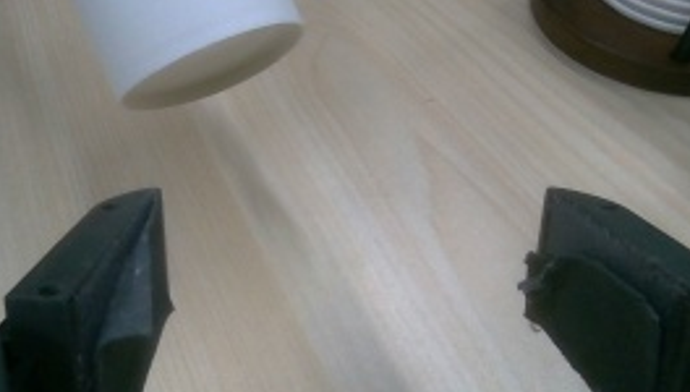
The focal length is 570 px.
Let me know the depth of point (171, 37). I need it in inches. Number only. 5.0
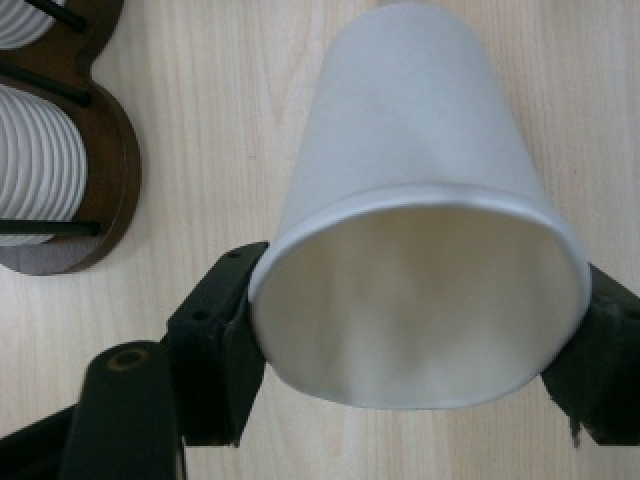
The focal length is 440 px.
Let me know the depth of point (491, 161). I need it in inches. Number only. 2.4
